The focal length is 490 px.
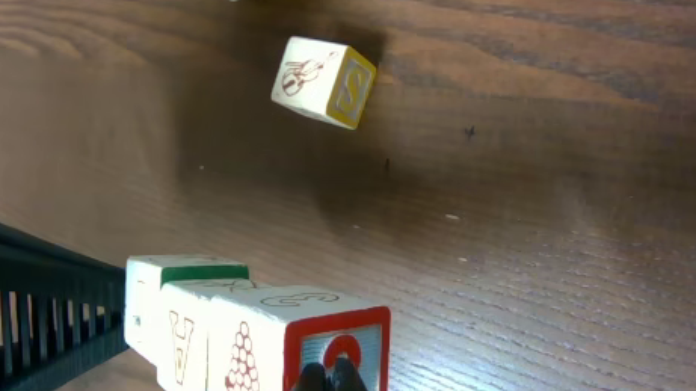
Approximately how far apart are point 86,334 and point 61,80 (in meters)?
0.270

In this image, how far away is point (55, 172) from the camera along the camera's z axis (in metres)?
0.342

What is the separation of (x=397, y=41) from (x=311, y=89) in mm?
48

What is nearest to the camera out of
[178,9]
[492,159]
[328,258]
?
[492,159]

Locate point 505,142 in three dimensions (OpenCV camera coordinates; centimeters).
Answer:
(6.1, -2.0, 19.7)

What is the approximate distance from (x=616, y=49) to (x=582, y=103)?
2.2 centimetres

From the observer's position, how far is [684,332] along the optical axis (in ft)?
0.532

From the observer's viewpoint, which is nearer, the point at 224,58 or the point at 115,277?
the point at 115,277

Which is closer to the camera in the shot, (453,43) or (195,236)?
(453,43)

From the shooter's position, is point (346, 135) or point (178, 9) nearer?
point (346, 135)

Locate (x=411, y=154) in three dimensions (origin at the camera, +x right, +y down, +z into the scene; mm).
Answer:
(27, -17, 215)

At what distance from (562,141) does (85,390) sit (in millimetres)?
309

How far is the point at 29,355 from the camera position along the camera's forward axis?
0.464ft

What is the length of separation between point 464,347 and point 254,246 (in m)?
0.114

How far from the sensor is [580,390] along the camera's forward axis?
173 millimetres

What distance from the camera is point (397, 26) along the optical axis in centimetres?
22.6

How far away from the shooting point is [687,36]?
0.174 meters

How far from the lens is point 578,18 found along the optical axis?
19.1 cm

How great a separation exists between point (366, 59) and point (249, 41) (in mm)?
83

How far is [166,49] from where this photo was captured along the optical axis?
299 mm

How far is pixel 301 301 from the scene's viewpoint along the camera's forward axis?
10.8cm

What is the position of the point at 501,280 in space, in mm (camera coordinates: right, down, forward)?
(59, 33, 190)

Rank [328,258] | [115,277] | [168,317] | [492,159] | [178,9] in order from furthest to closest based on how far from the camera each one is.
1. [178,9]
2. [328,258]
3. [492,159]
4. [115,277]
5. [168,317]
